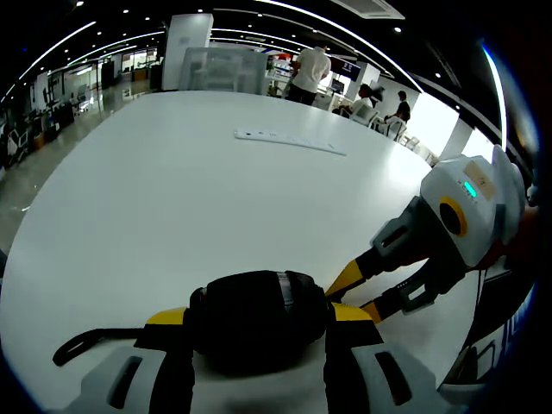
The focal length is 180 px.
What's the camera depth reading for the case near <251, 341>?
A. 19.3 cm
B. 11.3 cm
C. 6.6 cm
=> C
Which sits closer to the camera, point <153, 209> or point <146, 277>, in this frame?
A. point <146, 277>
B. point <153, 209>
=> A
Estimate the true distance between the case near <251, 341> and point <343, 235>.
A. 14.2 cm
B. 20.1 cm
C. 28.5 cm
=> B
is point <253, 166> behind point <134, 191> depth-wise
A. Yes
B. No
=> A
